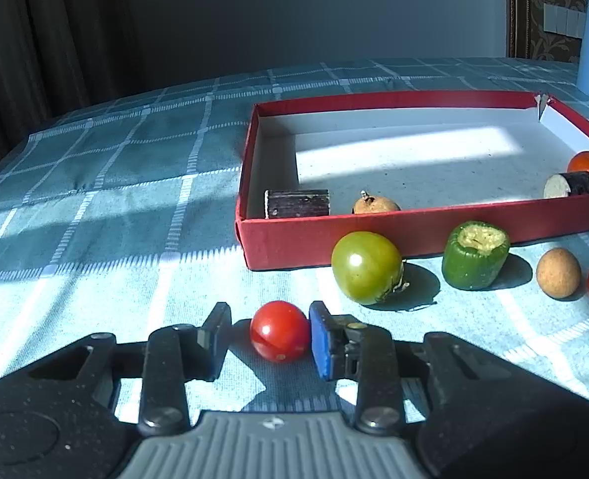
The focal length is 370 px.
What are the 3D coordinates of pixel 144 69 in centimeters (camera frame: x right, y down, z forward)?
(-52.5, -59.8, 114.0)

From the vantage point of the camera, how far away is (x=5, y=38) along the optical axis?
20.64 inches

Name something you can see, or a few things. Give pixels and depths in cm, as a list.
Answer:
- small red tomato (279, 331): 13.8 cm

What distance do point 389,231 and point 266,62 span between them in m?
1.09

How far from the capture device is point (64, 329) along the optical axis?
170 mm

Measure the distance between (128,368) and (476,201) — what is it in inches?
9.09

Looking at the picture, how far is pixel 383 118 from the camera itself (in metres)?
0.33

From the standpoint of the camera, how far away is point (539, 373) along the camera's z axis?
12.9 cm

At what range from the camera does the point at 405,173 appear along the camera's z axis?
26.5 cm

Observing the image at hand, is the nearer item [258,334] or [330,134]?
[258,334]

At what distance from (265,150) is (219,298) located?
6.58 inches

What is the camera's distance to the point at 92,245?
0.23m

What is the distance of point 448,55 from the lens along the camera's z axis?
99.5cm

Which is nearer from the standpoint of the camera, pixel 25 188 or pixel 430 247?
pixel 430 247

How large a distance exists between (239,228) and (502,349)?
0.458 feet

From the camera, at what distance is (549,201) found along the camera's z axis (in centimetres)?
17.5

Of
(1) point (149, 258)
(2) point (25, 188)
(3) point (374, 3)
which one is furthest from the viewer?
(3) point (374, 3)

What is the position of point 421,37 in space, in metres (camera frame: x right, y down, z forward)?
(0.402, -0.613, 0.978)
